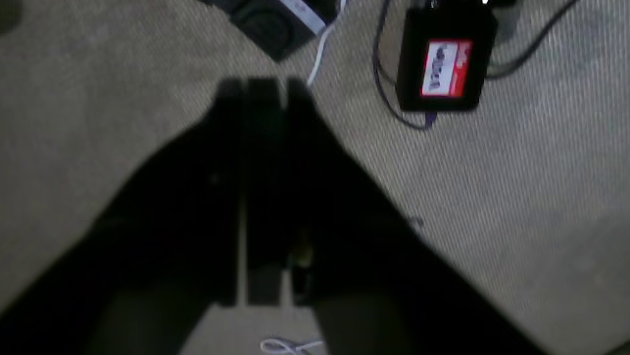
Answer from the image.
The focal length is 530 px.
**Question:** Is the distance from the camera to point <248, 71> greater than the distance to point <605, 250>? True or false?
**Answer:** false

**Question:** If I'm looking through this camera, how far away is point <605, 243>? In cm, please.
**Answer:** Point <605, 243> sits about 101.9 centimetres away.

**Question:** Estimate depth: point <601, 209>. In cm, please.
**Answer:** Its depth is about 96.7 centimetres.

**Question:** What's the depth of point <590, 268> in this frame? In cm, please.
**Answer:** Roughly 106.3 centimetres from the viewpoint.

**Question:** Guess how far point <433, 184> is from the lens. In cm, please.
**Answer:** Approximately 93.9 centimetres.

**Question:** Judge whether point <521, 153> lies more than 41 centimetres away from the camera. True or false?
**Answer:** true

**Question:** For the log: distance between point <433, 184> and point <605, 250>? In cm, please.
**Answer:** Around 35.3 centimetres.

